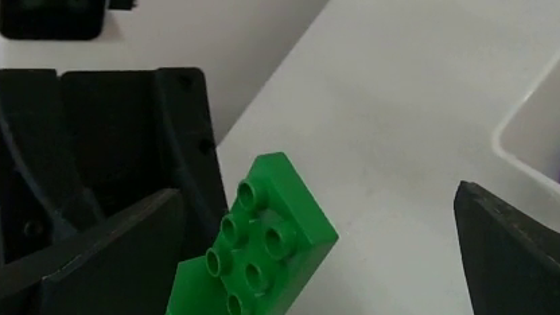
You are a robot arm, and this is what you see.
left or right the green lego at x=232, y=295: Left
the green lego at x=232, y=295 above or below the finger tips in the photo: Below
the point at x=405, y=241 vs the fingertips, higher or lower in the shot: Lower
